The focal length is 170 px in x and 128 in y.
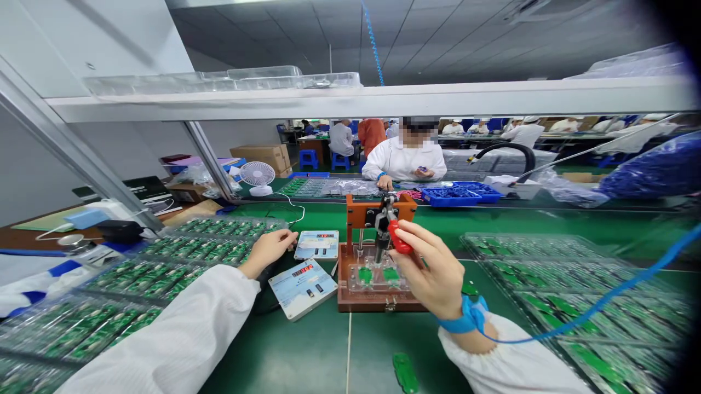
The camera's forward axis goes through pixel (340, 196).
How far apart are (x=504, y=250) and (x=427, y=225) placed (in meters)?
0.375

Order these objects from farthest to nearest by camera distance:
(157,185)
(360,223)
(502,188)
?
(502,188), (157,185), (360,223)

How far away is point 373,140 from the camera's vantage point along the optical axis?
2.628 metres

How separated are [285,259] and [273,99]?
496mm

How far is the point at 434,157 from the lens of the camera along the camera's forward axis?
1111 mm

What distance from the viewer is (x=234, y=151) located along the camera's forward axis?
6.867 feet

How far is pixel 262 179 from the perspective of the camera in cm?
89.7

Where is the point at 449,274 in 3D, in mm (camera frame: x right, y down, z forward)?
(114, 109, 180)

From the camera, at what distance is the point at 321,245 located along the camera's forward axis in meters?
0.490

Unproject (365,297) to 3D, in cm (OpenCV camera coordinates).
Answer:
(4.7, 25.3, 32.4)

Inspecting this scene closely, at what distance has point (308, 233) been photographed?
1.793 ft

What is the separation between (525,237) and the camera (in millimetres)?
547

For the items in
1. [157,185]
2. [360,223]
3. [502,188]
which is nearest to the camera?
[360,223]

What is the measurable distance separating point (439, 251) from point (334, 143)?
137.66 inches

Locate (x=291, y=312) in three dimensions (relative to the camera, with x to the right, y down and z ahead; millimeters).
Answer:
(-94, 293, 327)

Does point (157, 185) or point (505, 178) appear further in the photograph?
point (505, 178)

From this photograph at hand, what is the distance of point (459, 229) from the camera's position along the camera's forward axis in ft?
3.033

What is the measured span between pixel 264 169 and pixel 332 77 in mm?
689

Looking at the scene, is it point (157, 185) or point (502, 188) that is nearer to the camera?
point (157, 185)

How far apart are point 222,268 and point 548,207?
1.494 m

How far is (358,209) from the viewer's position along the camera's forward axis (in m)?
0.307

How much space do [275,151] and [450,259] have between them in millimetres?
2293

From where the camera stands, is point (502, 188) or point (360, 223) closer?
point (360, 223)
